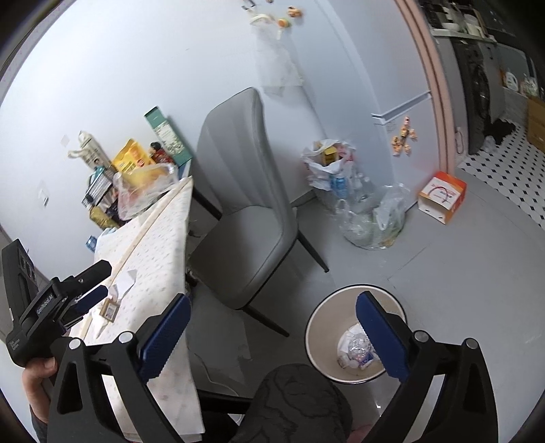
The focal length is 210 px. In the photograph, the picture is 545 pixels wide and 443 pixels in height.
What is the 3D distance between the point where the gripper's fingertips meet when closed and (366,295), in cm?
5.7

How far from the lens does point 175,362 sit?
21.2 cm

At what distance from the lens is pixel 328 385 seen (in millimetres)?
326

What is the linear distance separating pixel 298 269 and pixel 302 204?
52.6 cm

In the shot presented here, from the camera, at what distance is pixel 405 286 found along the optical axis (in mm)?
767

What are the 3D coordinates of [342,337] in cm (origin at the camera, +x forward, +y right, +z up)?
(59.9, 22.9, -34.0)

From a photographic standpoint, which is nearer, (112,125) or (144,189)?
(144,189)

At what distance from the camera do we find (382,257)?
0.92 meters

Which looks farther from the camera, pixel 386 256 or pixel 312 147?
pixel 312 147

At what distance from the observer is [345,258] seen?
3.380 feet

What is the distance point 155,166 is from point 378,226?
919 millimetres

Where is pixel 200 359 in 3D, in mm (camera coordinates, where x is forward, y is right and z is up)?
(1006, -422, -731)

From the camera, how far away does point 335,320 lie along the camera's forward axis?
543mm

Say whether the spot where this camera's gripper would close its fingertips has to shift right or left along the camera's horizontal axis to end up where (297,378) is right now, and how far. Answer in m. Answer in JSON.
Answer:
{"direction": "right", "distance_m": 0.044}

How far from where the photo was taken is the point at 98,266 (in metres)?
0.15

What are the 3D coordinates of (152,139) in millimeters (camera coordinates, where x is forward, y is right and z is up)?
(921, -659, 514)

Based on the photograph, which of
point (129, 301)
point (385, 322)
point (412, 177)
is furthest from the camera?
point (412, 177)

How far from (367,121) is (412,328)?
2.883 feet

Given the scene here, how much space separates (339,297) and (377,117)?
2.271ft

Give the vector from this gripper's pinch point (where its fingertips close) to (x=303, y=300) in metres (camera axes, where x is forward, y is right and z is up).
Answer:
(0.862, 0.149, -0.294)

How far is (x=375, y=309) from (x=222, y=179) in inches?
35.17

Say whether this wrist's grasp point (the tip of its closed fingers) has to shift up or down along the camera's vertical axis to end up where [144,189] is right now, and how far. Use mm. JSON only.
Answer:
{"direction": "up", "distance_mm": 187}

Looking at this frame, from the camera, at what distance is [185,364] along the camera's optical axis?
8.72 inches

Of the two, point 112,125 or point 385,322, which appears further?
point 112,125

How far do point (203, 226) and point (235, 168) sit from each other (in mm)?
619

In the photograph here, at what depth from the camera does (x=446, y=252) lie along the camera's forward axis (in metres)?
0.73

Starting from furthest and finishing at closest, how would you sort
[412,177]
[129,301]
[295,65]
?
[412,177] > [295,65] > [129,301]
